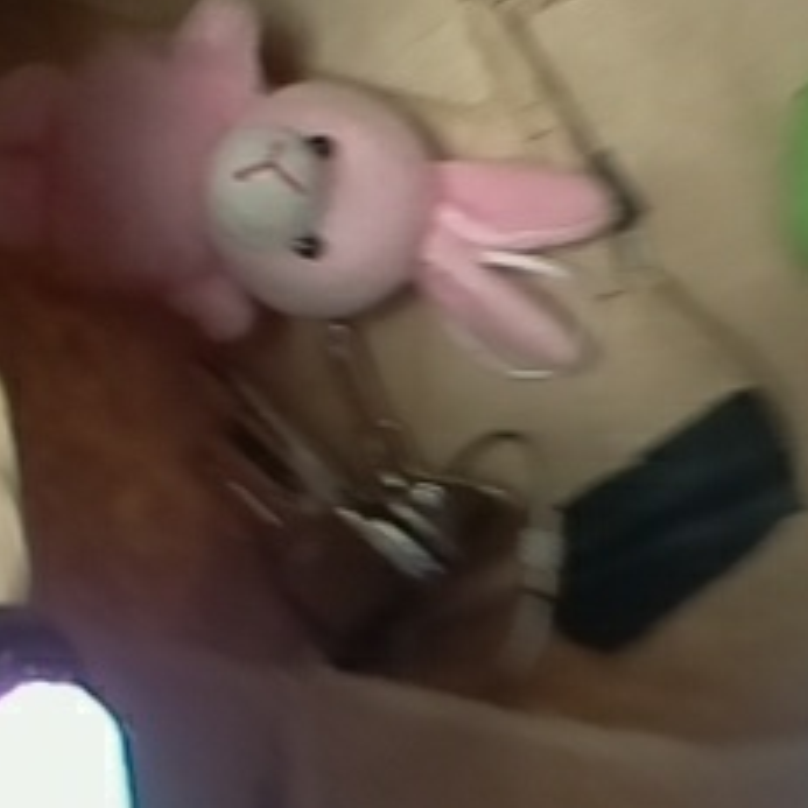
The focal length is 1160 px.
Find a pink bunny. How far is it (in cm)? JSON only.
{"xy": [215, 194], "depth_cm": 17.0}
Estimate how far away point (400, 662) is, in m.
0.205
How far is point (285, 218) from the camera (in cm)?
17.1
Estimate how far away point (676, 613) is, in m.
0.204
